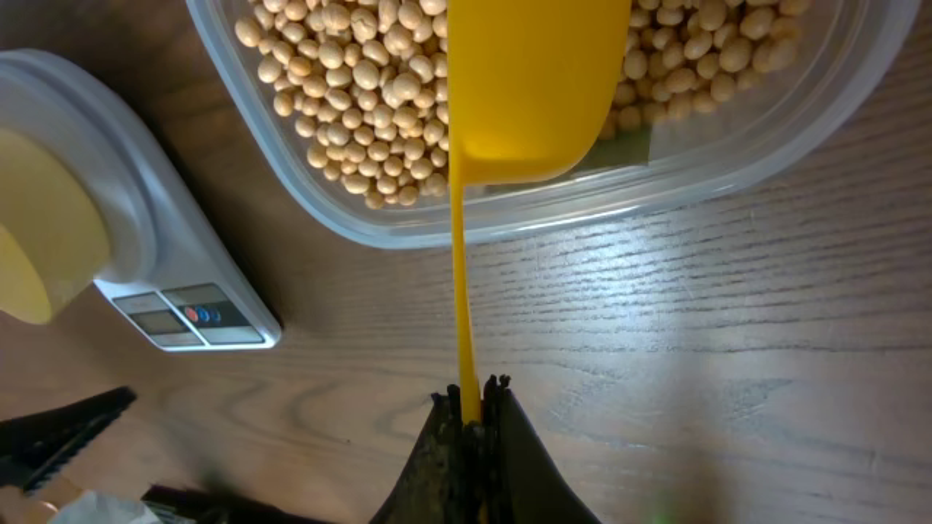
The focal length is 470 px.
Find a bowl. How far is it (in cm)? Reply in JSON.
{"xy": [35, 219], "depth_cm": 23.9}
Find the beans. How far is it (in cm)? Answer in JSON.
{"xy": [350, 88], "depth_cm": 14.3}
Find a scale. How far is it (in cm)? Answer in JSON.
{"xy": [153, 232], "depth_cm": 28.4}
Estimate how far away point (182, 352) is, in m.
0.418
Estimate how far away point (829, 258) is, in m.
0.172
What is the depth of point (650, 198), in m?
0.111
